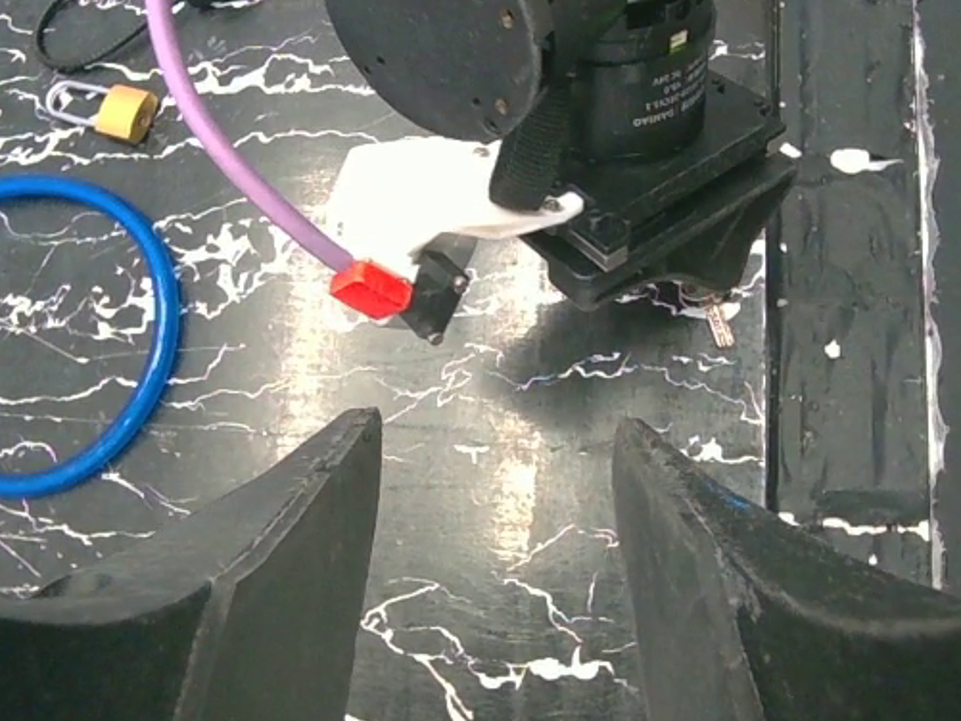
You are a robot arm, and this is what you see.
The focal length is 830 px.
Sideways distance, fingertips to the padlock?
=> Should be 20.8 centimeters left.
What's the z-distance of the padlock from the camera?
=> The depth is 46.0 centimeters.
